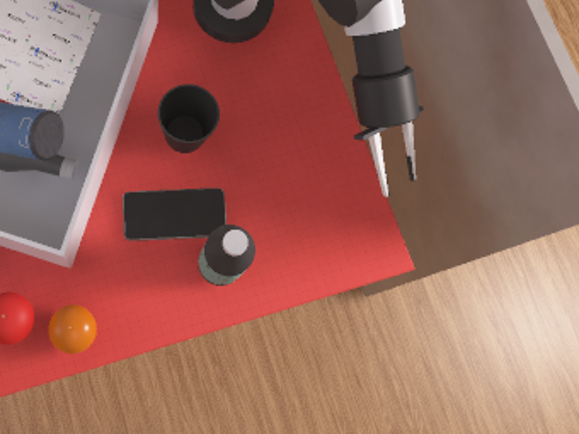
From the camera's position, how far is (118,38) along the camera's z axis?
118.1cm

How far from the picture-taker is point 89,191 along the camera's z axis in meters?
1.04

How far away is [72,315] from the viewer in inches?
40.97

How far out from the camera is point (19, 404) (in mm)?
1871
